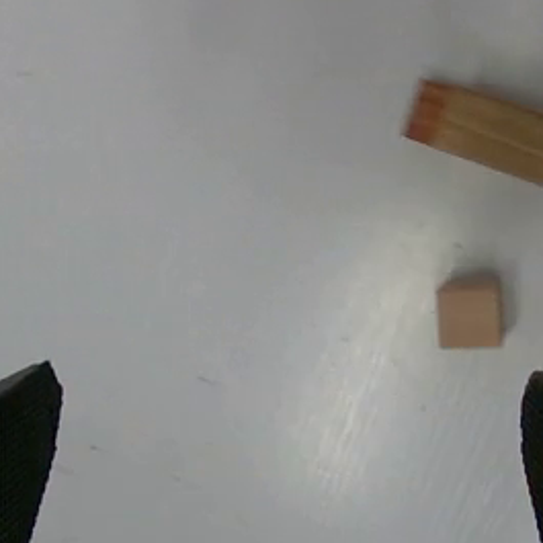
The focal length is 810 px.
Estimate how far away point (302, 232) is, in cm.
43.9
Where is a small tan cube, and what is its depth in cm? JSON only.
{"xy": [468, 300], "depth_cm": 38.9}
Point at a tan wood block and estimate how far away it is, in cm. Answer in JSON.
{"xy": [480, 128], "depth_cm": 36.4}
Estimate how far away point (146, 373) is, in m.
0.476
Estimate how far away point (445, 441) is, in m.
0.431
